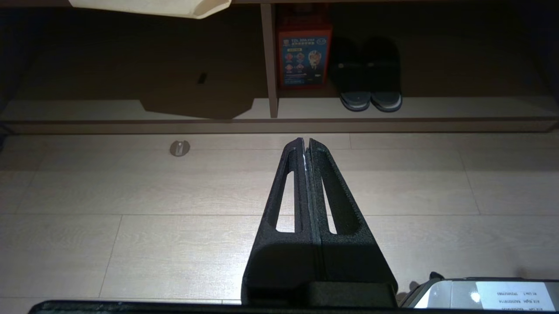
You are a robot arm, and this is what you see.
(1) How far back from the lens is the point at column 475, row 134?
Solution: Roughly 83.4 centimeters.
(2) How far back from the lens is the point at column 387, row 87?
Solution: Roughly 80.1 centimeters.
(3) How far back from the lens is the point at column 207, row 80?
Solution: Roughly 86.0 centimeters.
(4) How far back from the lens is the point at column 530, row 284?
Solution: Roughly 41.5 centimeters.
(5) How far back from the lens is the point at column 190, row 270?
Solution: Roughly 67.4 centimeters.
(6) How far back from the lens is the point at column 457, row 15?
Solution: Roughly 96.0 centimeters.
